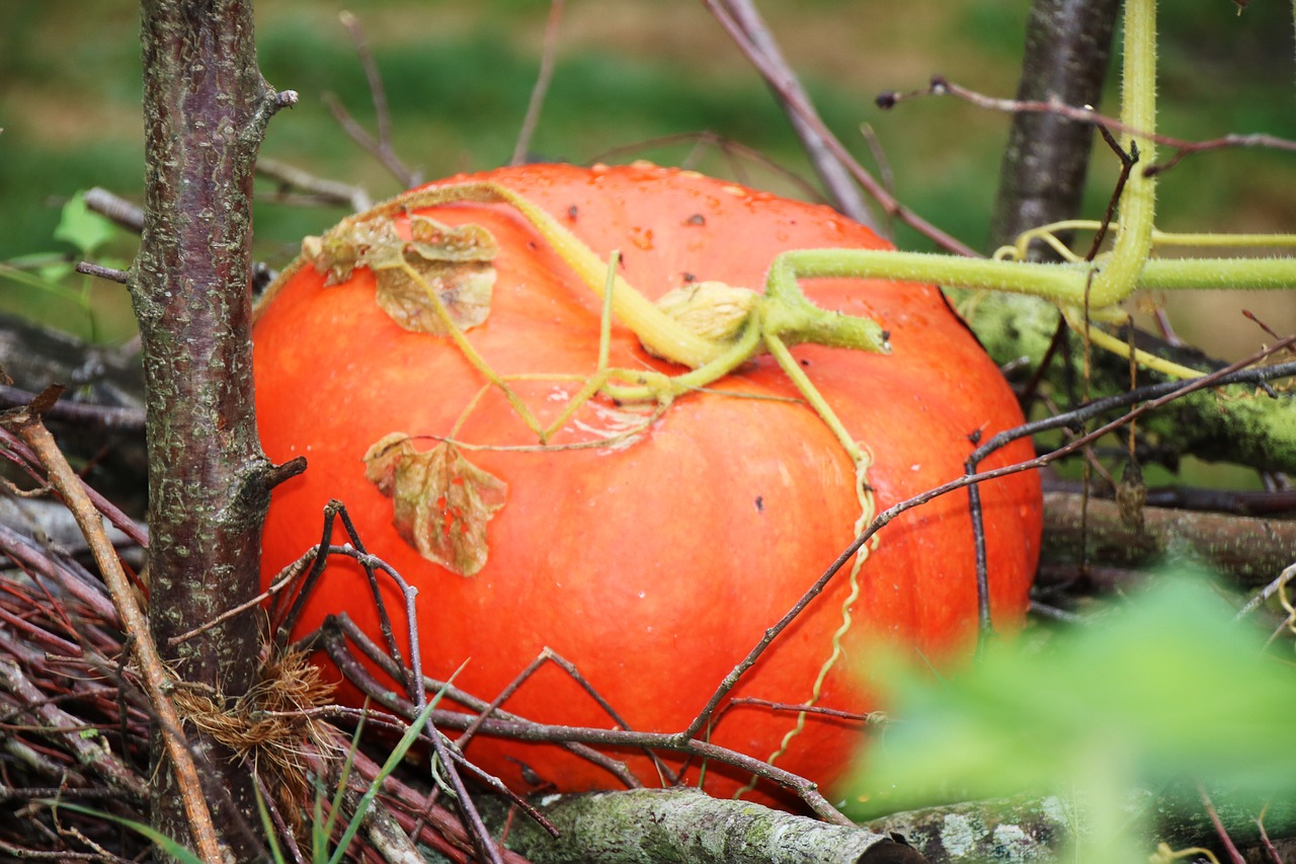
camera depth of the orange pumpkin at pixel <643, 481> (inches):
29
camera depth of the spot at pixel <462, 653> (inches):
29
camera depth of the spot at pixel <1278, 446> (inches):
34
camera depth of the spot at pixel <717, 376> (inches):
30
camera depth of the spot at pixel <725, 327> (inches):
30
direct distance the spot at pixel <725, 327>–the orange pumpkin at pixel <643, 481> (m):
0.08
